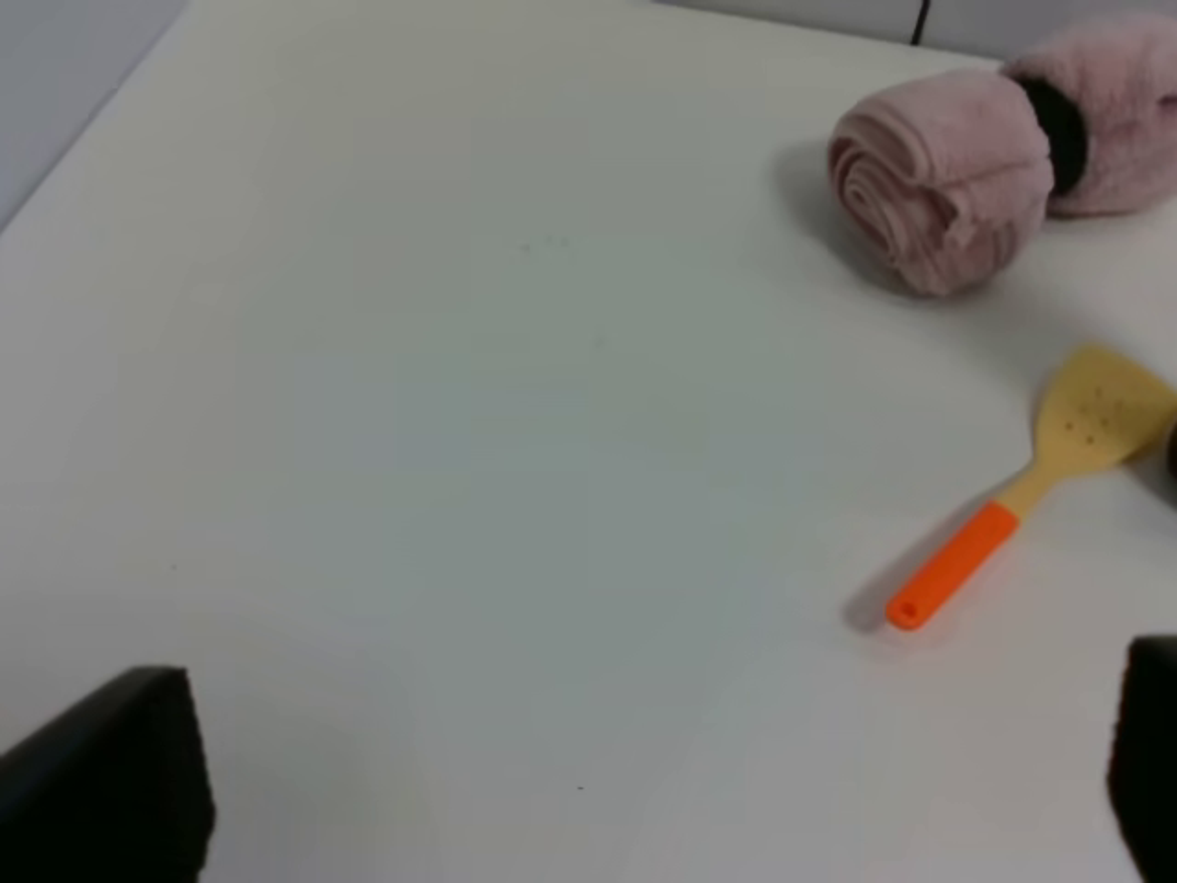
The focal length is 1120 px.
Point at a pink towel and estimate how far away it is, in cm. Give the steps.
Pixel: (942, 173)
Edges: (905, 85), (989, 275)
Apparent span = √((989 − 905)² + (275 − 85)²) = 208 px
True span ≈ 8.8 cm
Depth = focal length × true span ÷ apparent span = 1120 × 8.8 ÷ 208 = 47.4 cm
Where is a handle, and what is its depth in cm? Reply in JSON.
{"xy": [938, 580], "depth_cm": 40.1}
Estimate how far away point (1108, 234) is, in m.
0.541
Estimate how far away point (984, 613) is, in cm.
40.8
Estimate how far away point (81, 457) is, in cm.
43.5
